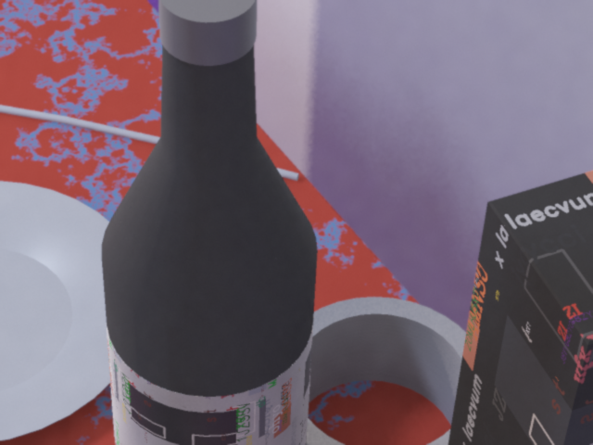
Q1. Which is farther from the spot the photo was taken from, the spot at (275, 229) or the spot at (325, 158)?
1. the spot at (275, 229)
2. the spot at (325, 158)
A1. 2.

Q2. How much distance separates the camera from the spot at (525, 307)?
1. 112.7 centimetres
2. 58.9 centimetres
A2. 2.

Q3. How far is the spot at (325, 158) from the spot at (275, 229)?
1. 96.4 centimetres
2. 62.9 centimetres
A3. 1.

Q4. distance camera the spot at (281, 133)
1. 159.4 centimetres
2. 260.7 centimetres
A4. 1.

Q5. What's the depth of the spot at (471, 266) in this frame?
1. 73.8 centimetres
2. 39.6 centimetres
3. 21.3 centimetres
4. 137.4 centimetres
A5. 4.

Q6. The spot at (471, 266) to the spot at (281, 133), how far?
1. 56.2 centimetres
2. 29.4 centimetres
3. 15.4 centimetres
A6. 2.

